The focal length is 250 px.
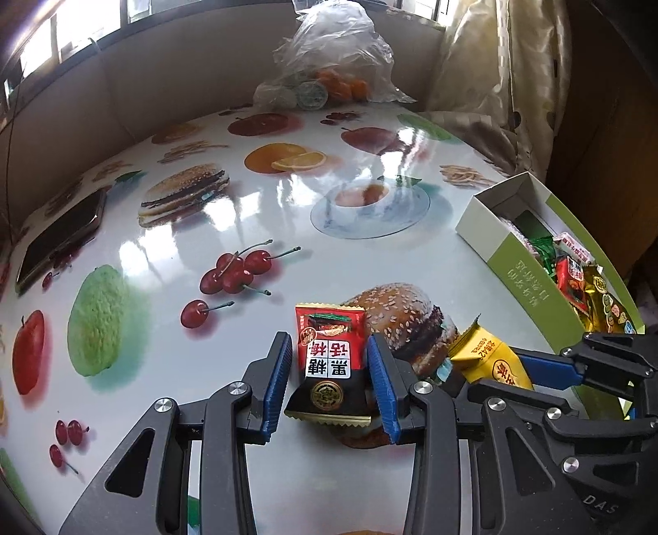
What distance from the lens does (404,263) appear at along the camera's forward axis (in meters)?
0.161

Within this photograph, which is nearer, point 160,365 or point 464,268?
point 160,365

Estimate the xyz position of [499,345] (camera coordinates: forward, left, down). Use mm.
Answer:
(106, -89, 36)

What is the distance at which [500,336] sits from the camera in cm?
13.3

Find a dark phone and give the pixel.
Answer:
(61, 239)

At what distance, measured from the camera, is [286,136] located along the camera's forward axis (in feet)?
0.847

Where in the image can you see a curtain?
[493, 82]

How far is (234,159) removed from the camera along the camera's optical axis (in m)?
0.226

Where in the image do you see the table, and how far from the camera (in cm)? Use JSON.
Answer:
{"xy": [267, 231], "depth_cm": 17.1}

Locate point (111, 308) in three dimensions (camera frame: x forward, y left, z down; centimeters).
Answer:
(12.7, 15.0, 2.2)

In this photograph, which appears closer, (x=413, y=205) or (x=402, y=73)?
(x=413, y=205)

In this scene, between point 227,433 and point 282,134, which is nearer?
point 227,433

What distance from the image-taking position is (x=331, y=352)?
112 mm

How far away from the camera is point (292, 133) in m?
0.263

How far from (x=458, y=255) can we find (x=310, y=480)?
171mm

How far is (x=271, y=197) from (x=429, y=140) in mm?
232

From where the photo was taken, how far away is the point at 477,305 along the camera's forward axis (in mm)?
146

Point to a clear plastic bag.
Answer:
(337,62)

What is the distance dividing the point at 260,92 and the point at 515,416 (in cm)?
40.9

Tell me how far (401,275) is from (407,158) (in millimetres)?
159

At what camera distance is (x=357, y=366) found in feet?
0.356
